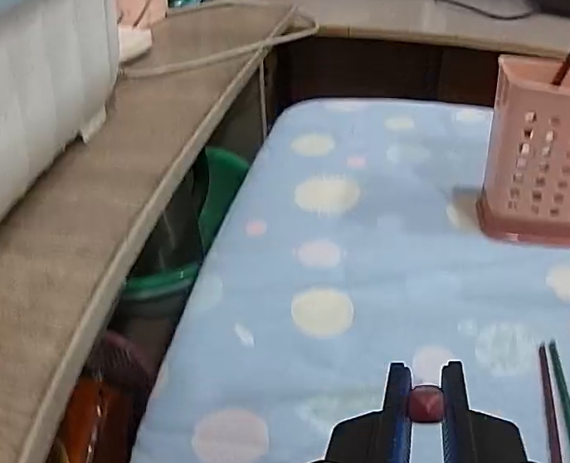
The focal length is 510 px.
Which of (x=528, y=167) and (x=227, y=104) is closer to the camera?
(x=528, y=167)

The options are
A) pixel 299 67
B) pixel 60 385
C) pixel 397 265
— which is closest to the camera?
pixel 60 385

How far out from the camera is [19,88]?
320 mm

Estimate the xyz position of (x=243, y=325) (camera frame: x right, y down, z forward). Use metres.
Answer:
(-0.032, 0.067, 0.368)

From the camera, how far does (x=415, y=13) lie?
2.630 feet

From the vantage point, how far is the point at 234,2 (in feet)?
2.551

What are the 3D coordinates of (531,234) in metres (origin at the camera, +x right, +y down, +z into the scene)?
(0.210, 0.002, 0.402)

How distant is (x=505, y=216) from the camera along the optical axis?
0.399m

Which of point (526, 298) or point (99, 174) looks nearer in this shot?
point (526, 298)

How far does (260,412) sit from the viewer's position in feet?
1.021

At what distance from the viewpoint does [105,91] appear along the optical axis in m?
0.452

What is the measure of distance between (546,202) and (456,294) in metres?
0.111

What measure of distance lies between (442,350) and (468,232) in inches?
5.16

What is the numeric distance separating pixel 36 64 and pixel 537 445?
0.427 m

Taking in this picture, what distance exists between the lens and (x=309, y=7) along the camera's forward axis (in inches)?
32.97

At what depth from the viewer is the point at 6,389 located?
0.258m

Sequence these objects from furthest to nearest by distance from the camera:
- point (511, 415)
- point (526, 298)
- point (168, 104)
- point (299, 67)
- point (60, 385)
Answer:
point (299, 67)
point (168, 104)
point (526, 298)
point (511, 415)
point (60, 385)

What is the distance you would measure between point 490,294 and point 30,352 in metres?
0.327

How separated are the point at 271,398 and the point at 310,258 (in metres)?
0.131

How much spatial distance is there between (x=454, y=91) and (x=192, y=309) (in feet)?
2.271

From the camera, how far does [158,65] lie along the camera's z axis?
59.1cm

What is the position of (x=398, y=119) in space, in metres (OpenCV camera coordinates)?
(0.132, -0.134, 0.586)

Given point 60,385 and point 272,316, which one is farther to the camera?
point 272,316
